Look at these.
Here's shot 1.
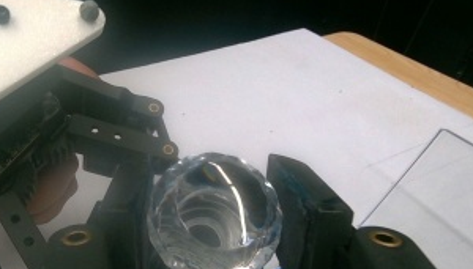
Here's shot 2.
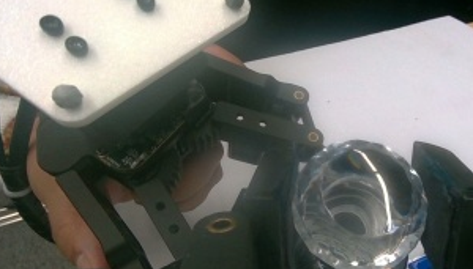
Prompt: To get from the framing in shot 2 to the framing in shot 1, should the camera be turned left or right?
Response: right

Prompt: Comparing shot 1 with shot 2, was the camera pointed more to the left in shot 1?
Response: no

